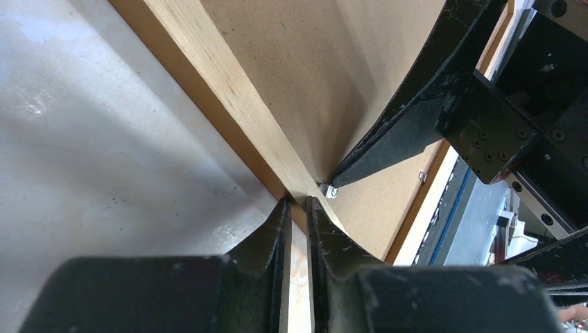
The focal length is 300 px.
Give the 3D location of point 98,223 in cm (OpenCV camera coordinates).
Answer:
(-6.7, 1.9, 9.9)

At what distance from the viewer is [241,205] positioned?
0.14m

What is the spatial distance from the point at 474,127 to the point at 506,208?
94.0cm

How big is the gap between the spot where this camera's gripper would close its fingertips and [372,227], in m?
0.11

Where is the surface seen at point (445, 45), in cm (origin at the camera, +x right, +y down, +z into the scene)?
(6.5, -5.3, 13.1)

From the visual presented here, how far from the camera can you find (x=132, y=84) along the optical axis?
98 millimetres

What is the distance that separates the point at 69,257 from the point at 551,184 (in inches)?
8.16

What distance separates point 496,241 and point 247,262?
3.483 ft

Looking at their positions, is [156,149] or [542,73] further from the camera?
[542,73]

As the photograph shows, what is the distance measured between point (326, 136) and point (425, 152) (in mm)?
159

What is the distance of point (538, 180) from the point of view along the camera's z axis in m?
0.15

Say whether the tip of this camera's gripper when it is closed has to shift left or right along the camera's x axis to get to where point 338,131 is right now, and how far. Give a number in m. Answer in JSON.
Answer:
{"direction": "right", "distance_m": 0.023}

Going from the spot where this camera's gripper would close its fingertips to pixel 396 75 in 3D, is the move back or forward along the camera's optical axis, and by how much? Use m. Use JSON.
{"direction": "forward", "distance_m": 0.064}

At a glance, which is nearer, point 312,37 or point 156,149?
point 156,149

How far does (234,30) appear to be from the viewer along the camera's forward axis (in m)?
0.12

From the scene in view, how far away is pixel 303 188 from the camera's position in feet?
0.47

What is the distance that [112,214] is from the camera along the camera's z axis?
0.10 m

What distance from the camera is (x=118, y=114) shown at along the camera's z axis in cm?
9.7

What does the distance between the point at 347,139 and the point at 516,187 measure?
0.10 meters

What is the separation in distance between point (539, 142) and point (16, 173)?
204 millimetres

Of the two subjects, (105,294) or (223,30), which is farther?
(223,30)

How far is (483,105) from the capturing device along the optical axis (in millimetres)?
150

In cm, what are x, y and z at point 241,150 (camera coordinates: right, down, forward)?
(-2.5, -0.7, 12.9)

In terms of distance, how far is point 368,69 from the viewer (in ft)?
0.61

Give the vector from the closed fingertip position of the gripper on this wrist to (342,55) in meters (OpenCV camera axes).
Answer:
(0.024, -0.081, 0.016)

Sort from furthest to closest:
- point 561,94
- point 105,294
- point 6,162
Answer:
point 561,94
point 6,162
point 105,294

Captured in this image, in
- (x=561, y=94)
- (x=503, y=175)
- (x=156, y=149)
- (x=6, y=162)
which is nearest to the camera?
(x=6, y=162)
